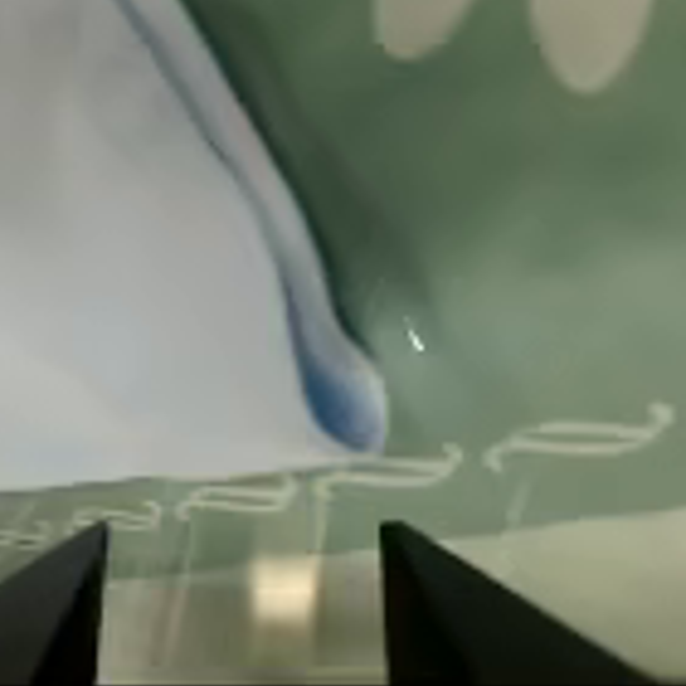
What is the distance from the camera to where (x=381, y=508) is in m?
0.243

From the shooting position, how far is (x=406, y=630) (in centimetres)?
17.9

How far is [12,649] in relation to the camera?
0.137 meters

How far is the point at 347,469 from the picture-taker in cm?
23.8

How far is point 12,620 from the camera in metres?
0.145

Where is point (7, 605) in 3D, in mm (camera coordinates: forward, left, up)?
(150, 46, -36)

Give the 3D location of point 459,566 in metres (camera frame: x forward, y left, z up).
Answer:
(0.174, -0.018, -0.034)

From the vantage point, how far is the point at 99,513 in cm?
27.5

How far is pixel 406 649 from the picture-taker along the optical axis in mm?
180

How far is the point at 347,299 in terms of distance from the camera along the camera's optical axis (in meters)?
0.204

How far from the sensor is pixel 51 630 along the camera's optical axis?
0.489ft
